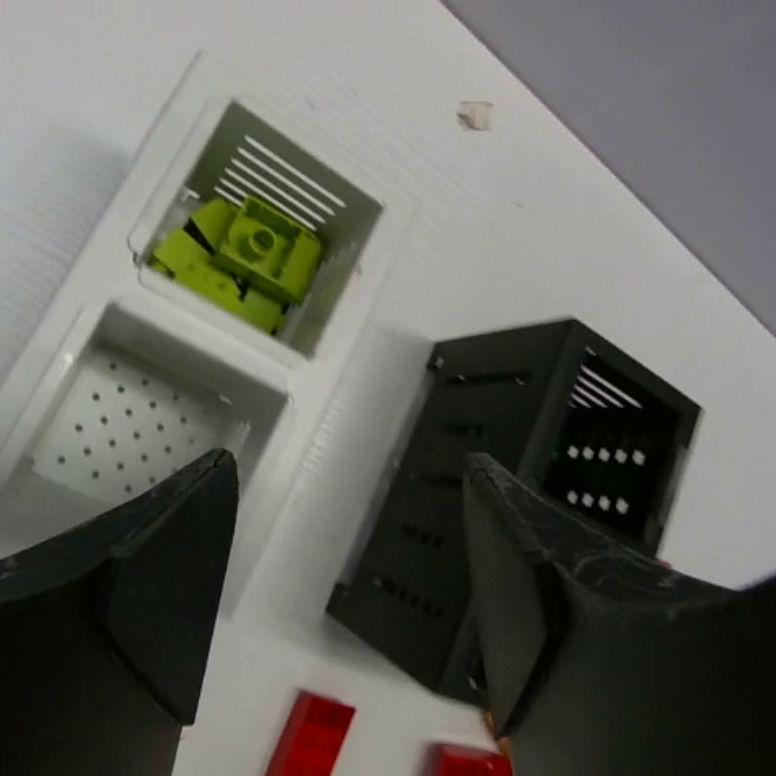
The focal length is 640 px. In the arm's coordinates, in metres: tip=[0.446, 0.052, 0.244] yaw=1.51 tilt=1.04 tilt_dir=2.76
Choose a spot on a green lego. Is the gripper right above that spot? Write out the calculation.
Green lego: at (180, 257)
Where the gripper would land: (170, 452)
Error right in the picture ≈ -0.009 m
Error up in the picture ≈ 0.094 m
Picture right, in the arm's axes = (cos(yaw), sin(yaw)) = (cos(1.51), sin(1.51)) = (0.061, 0.998)
Picture up, in the arm's axes = (-sin(yaw), cos(yaw)) = (-0.998, 0.061)
Move = error right × picture right + error up × picture up = -0.009 × (0.061, 0.998) + 0.094 × (-0.998, 0.061) = (-0.094, -0.003) m
Goal = tip + move = (0.446, 0.052) + (-0.094, -0.003) = (0.352, 0.049) m
Length of the move = √((-0.094)² + (-0.003)²) = 0.094 m
Lined up (within 0.02 m)? 0.094 ≥ 0.02, so no
